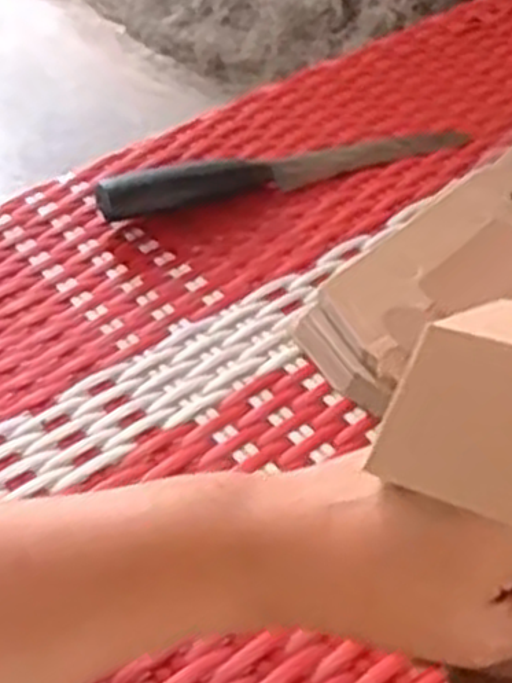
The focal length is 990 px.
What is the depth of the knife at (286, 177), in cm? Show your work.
Edges: (96, 201), (468, 137)
Physical size parallel to the image plane ≈ 22.8 cm
Apparent size = √((468 - 96)² + (201 - 137)²) = 377 px
Distance = focal length · physical size / apparent size = 990 · 22.8 / 377 = 59.9 cm
